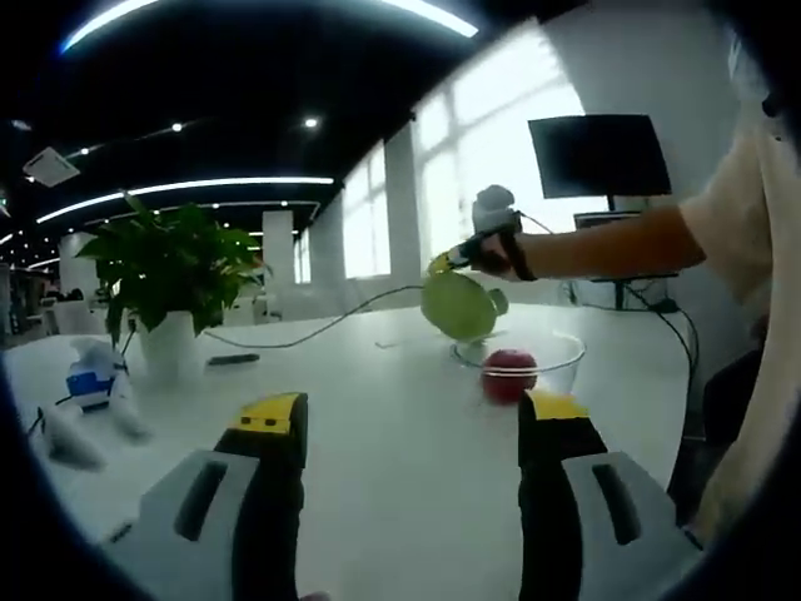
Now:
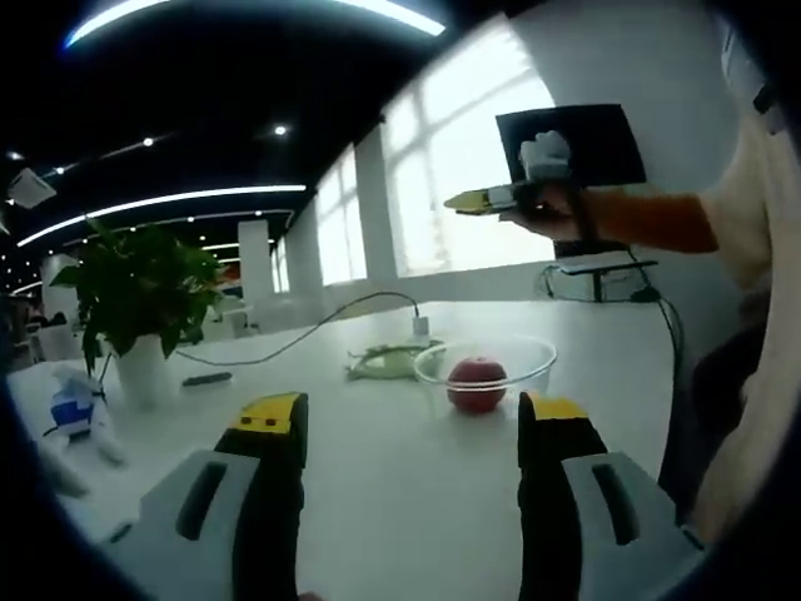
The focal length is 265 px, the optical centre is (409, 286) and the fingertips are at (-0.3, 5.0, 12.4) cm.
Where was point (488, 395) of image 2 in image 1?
[520, 383]
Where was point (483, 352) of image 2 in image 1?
[515, 345]
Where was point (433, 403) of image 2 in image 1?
[460, 393]
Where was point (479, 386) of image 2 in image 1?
[514, 371]
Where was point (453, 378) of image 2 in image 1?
[486, 367]
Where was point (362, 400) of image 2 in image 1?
[383, 389]
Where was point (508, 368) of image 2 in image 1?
[539, 359]
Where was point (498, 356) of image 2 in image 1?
[530, 348]
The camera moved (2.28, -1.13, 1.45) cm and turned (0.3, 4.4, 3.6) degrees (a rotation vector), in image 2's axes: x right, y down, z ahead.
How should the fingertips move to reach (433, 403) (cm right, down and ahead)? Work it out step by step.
In image 1: (460, 393)
Lens distortion: too large to triangulate
Estimated depth ≈ 31.2 cm
Right of the camera ≈ 3.1 cm
Down from the camera ≈ 14.9 cm
Offset = (right, down, depth) - fingertips = (3.1, 14.9, 31.2) - (-0.3, 5.0, 12.4) = (3.4, 9.9, 18.8) cm
Between the fingers? no
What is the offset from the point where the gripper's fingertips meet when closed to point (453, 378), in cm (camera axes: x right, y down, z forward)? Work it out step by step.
In image 1: (486, 367)
Lens distortion: too large to triangulate
Estimated depth ≈ 28.4 cm
Right of the camera ≈ 5.0 cm
Down from the camera ≈ 10.4 cm
Offset = (right, down, depth) - fingertips = (5.0, 10.4, 28.4) - (-0.3, 5.0, 12.4) = (5.3, 5.4, 16.0) cm
Between the fingers? no
